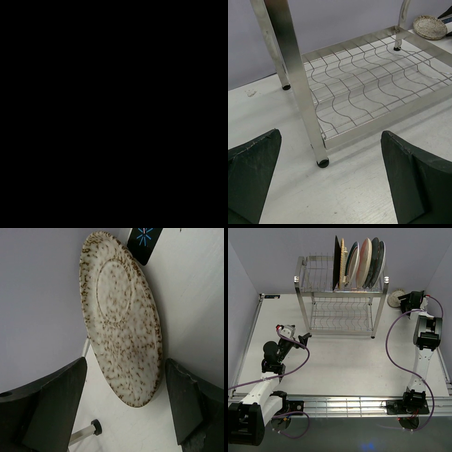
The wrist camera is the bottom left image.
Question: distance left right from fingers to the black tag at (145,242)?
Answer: right 0.6 inches

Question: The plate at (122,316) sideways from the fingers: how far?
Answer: left 0.2 inches

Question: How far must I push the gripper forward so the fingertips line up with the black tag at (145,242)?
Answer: 3.0 inches

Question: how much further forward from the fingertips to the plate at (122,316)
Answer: 2.0 inches

